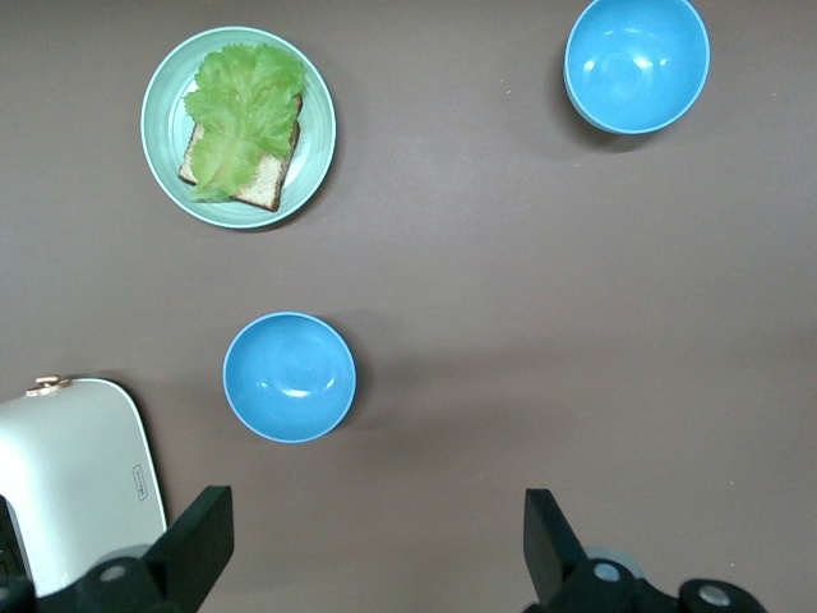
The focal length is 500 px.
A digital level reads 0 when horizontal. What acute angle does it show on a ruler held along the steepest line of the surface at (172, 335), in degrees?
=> 0
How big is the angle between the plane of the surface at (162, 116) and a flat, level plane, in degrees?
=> 34
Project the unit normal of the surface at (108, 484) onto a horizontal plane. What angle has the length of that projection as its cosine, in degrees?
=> 0
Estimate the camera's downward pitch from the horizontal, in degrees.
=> 84
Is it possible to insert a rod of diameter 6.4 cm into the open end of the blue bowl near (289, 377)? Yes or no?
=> yes
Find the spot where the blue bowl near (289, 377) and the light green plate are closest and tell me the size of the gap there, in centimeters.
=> 9.2
